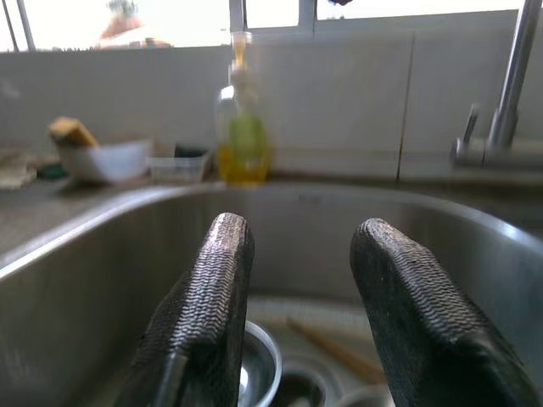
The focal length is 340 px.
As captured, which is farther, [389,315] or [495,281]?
[495,281]

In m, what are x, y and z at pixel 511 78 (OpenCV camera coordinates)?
(0.228, -0.114, 0.327)

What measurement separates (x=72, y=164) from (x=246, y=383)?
357 millimetres

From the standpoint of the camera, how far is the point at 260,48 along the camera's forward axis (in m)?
0.465

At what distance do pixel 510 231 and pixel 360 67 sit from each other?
0.853 feet

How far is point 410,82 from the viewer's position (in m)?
0.438

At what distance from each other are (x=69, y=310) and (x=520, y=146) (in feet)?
1.519

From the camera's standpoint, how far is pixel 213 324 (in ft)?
0.192

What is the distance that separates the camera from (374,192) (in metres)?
0.437

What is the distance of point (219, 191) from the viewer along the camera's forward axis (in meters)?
0.462

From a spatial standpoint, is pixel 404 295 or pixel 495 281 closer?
pixel 404 295

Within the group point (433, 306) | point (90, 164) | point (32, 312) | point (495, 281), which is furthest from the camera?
point (90, 164)

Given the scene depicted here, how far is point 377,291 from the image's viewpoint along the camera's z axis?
3.25 inches

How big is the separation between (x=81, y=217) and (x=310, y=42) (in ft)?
1.144

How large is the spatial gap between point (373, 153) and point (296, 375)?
30.2cm

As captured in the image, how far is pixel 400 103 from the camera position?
1.473 ft

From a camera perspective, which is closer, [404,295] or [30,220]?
[404,295]

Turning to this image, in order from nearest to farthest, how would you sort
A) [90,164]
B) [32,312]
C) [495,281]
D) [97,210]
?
[32,312]
[495,281]
[97,210]
[90,164]

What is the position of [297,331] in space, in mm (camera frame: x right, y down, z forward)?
(35, 181, 467)

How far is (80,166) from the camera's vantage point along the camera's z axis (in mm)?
458

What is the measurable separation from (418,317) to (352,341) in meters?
0.426

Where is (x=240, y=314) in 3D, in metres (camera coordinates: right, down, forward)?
(-0.006, 0.024, 0.071)

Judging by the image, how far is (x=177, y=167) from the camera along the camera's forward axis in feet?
1.530
